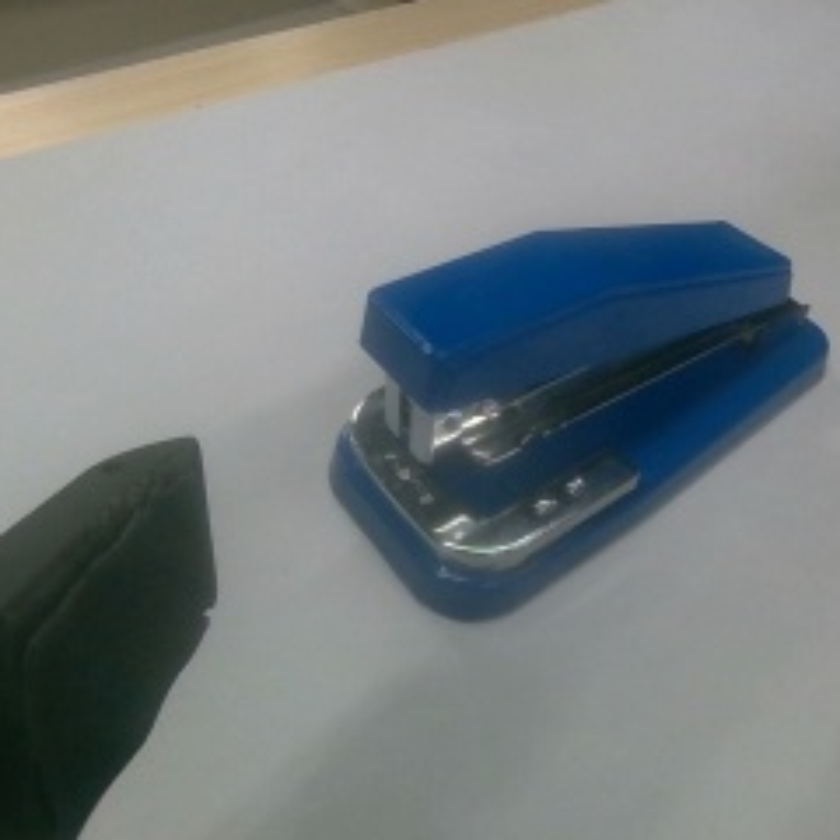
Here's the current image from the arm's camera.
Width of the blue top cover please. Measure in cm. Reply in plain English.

Roughly 2.7 cm.

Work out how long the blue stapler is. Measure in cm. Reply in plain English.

About 11.4 cm, I think.

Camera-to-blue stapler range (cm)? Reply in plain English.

Roughly 14.7 cm.

